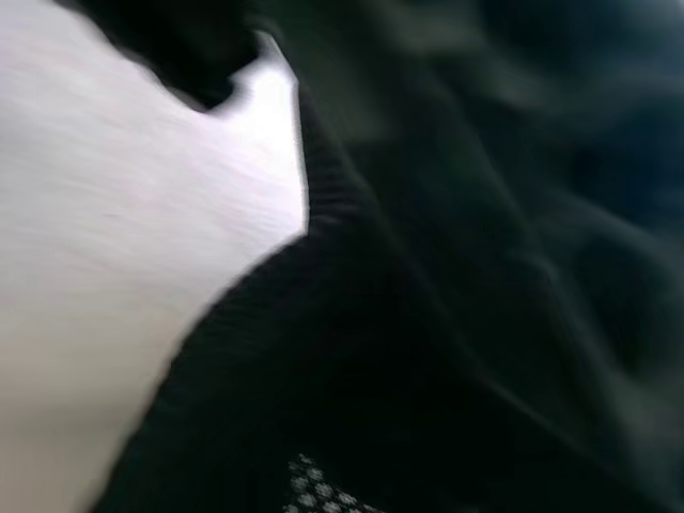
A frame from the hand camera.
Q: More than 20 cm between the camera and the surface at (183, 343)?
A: No
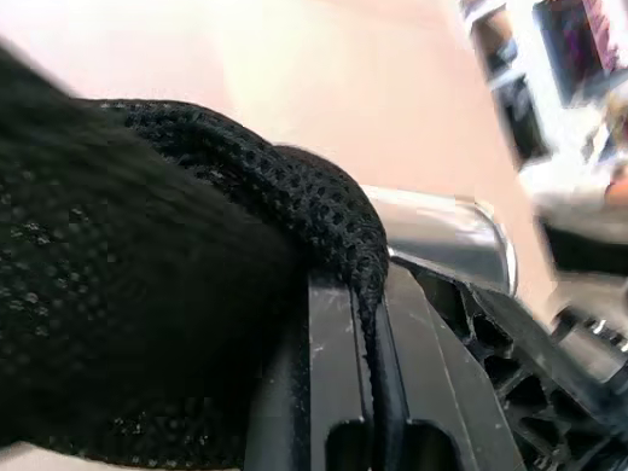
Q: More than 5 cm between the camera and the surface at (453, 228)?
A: Yes
